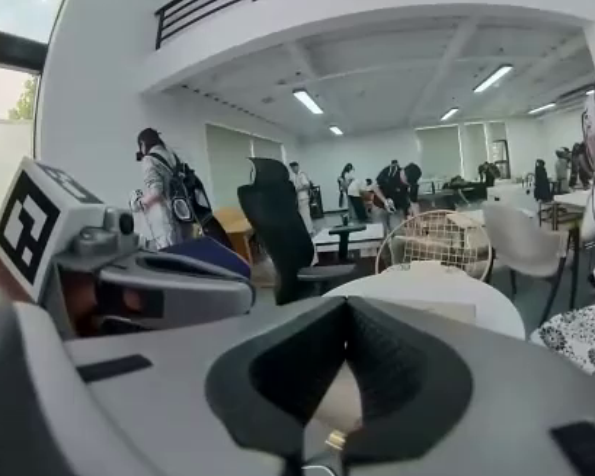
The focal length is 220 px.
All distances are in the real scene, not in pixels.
The estimated distance from the spot at x=237, y=79 to the spot at x=421, y=146 is 422 cm.
The 3D distance between the spot at x=189, y=80 and the spot at x=210, y=12 comes to 108 cm.
In camera coordinates, the spot at x=237, y=79 has a depth of 280 cm.
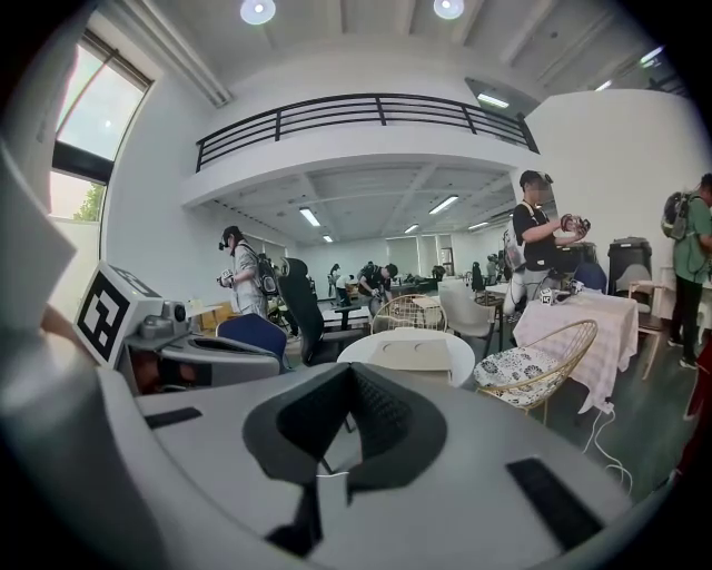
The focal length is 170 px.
The estimated distance from the spot at x=316, y=161 to the spot at x=374, y=340 is 211 cm.
The 3D distance between the spot at x=470, y=310 and the spot at x=277, y=186 comes to 329 cm.
In camera coordinates, the spot at x=470, y=310 has a depth of 105 cm.
